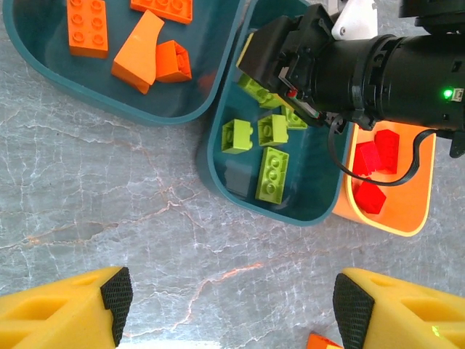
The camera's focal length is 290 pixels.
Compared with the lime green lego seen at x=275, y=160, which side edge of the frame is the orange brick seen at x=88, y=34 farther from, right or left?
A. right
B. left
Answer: A.
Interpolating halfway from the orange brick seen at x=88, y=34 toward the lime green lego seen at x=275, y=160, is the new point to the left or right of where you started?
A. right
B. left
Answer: A.
